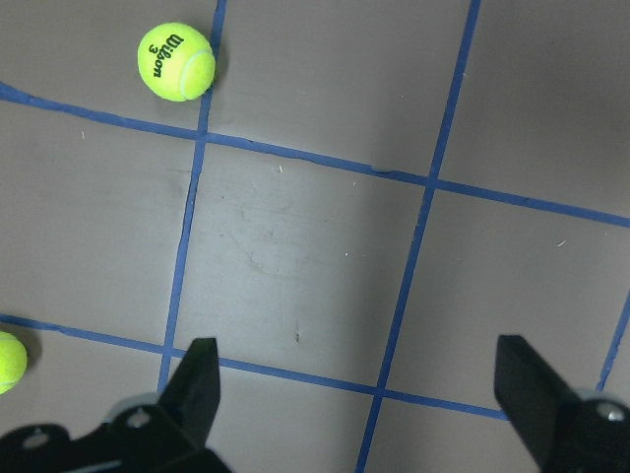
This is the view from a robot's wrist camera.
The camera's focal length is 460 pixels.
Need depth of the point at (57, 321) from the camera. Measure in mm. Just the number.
499
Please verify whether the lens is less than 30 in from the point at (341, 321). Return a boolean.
True
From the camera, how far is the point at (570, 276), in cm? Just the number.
49
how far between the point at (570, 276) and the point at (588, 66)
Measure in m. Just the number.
0.21
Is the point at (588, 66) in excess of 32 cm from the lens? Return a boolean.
True
